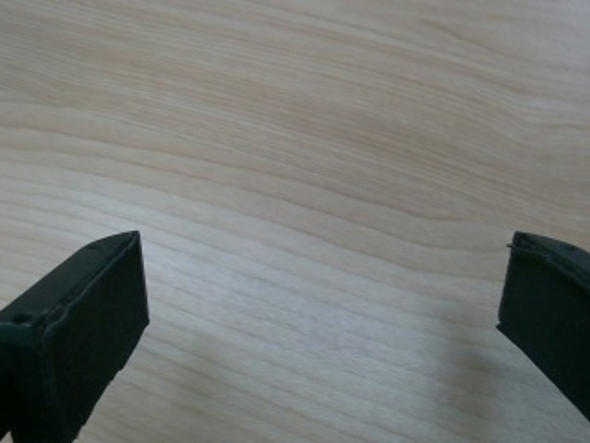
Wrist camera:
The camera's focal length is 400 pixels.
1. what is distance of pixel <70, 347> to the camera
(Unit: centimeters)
6.0 centimeters
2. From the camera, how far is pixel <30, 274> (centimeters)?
12.9 centimeters
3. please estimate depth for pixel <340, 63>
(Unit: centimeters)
16.6 centimeters
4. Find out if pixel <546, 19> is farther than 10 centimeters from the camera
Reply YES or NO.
YES
